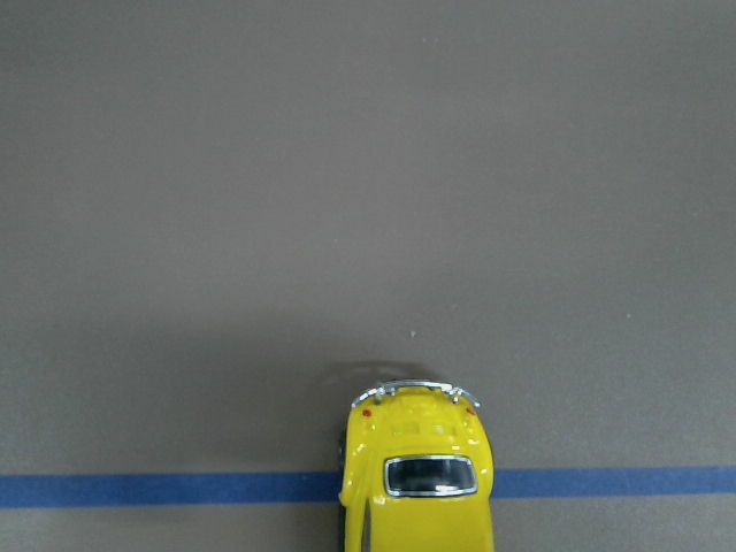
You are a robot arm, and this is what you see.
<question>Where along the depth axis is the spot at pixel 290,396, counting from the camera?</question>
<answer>177 millimetres</answer>
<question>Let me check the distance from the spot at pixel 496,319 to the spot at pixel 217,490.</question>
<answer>110 millimetres</answer>
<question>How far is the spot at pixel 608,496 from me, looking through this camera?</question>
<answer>188 millimetres</answer>
